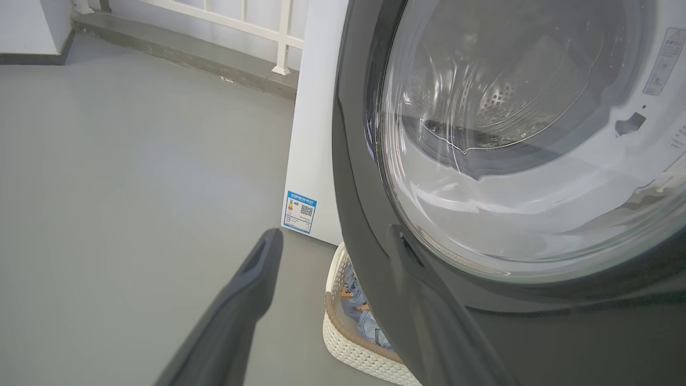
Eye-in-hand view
Between the blue label sticker at x=301, y=205 and the white railing at x=280, y=36, the lens is nearest to the blue label sticker.
The width across the blue label sticker at x=301, y=205 works out to 6.1 cm.
Taking depth into account, the white railing at x=280, y=36 and the blue label sticker at x=301, y=205 are 86.6 cm apart.
The image puts the basket at x=356, y=351 at a depth of 37.1 cm.
